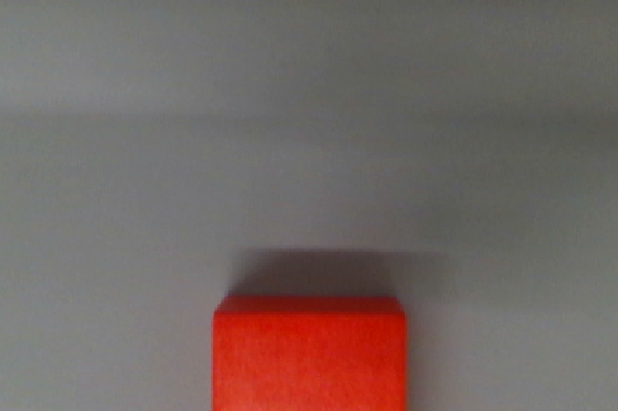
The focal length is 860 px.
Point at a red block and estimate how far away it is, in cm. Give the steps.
Pixel: (309, 368)
Edge pixels: (213, 399), (404, 399)
Apparent span = 404 - 213 = 191 px
Actual span: about 4.4 cm
Depth = focal length * actual span / apparent span = 860 * 4.4 / 191 = 19.8 cm
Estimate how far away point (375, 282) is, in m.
0.214
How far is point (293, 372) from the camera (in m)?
0.196
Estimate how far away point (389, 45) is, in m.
0.208
